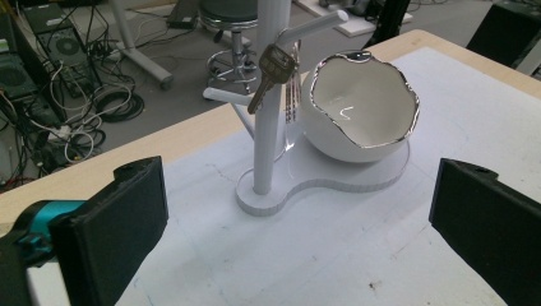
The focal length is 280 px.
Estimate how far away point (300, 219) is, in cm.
30.5
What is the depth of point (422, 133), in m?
0.409
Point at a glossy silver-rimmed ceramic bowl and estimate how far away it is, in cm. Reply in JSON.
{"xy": [357, 109], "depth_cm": 36.7}
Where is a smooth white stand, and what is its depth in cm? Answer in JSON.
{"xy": [268, 115], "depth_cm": 22.4}
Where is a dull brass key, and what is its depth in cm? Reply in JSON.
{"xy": [273, 72], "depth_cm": 18.2}
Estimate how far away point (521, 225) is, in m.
0.063
